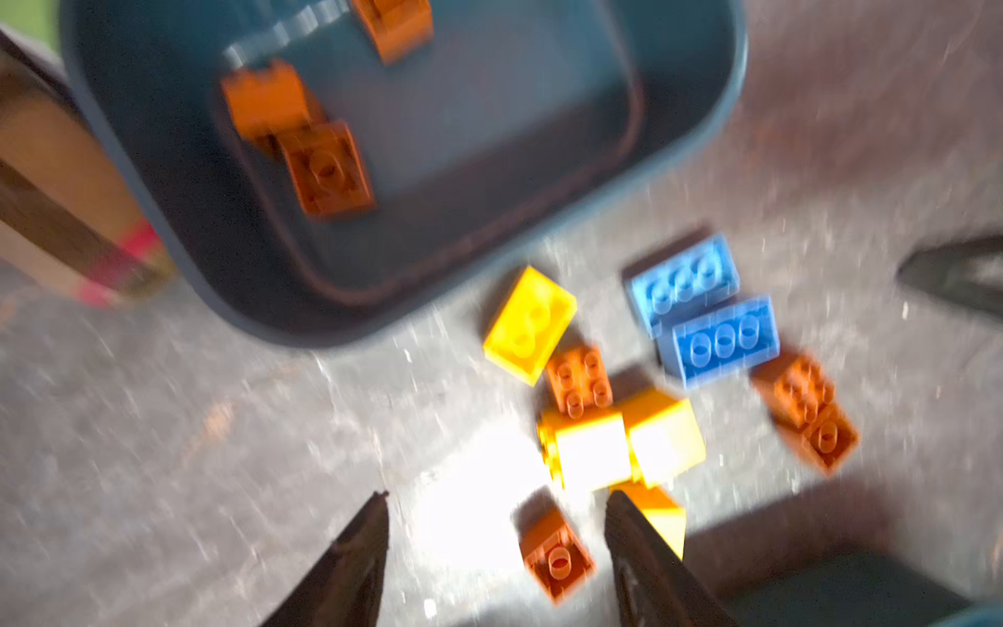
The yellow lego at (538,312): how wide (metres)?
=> roughly 0.035 m
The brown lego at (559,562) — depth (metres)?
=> roughly 0.206 m
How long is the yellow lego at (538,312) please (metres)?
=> roughly 0.051 m
